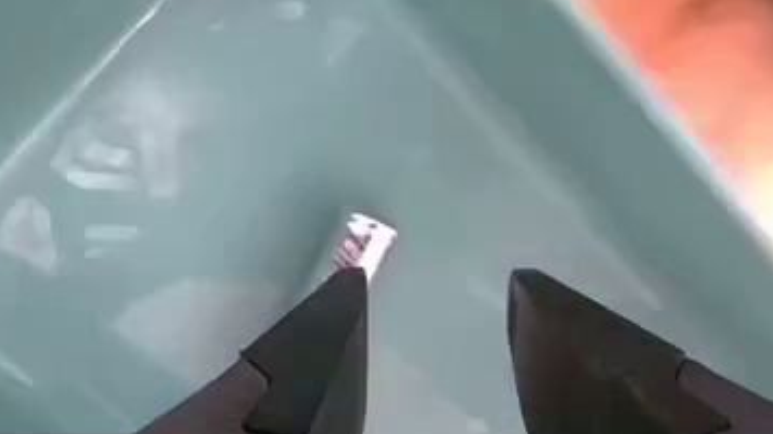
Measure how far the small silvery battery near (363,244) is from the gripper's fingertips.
about 4.8 cm
